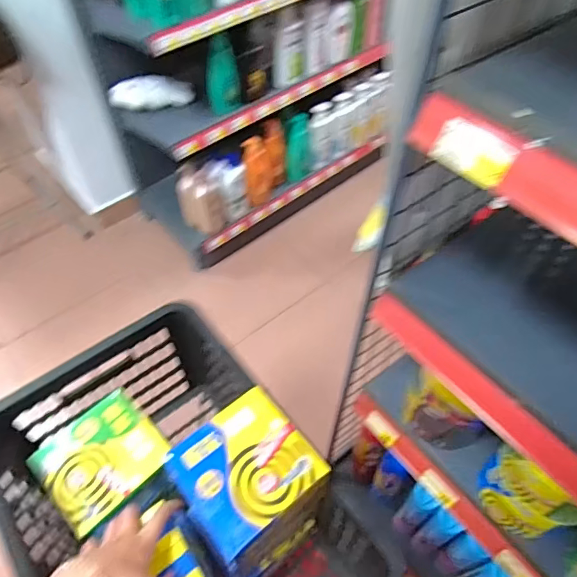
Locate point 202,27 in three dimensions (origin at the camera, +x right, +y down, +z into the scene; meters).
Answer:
(-0.217, -0.657, 1.173)

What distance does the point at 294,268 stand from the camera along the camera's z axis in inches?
70.05

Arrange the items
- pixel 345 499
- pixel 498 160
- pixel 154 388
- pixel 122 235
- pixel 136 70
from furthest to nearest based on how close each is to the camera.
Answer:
pixel 122 235 > pixel 136 70 > pixel 345 499 > pixel 154 388 > pixel 498 160

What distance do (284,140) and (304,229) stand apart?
13.16 inches

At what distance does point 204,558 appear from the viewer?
0.605 metres

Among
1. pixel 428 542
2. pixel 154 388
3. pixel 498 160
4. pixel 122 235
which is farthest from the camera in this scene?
pixel 122 235

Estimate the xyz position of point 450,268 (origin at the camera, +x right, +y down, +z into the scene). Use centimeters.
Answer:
(23.3, -2.9, 67.1)

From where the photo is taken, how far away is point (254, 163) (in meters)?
1.561

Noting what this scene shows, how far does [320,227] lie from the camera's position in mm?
1783

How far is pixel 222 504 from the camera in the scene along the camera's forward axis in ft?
1.598

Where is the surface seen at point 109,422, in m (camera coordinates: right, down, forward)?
(-0.236, 0.177, 0.614)

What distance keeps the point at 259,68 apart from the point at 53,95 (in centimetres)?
70.0

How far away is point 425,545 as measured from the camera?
0.978 meters

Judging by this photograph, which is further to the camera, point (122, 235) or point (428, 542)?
point (122, 235)

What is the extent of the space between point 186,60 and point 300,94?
0.379 m

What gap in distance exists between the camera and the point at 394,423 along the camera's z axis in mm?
800

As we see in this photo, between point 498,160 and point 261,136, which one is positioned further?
point 261,136

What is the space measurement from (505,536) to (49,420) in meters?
0.701

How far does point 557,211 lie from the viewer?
34.1cm

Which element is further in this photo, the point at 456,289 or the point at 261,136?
the point at 261,136

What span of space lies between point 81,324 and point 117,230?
0.433m

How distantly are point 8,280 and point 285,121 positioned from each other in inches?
44.38

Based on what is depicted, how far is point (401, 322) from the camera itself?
2.014ft
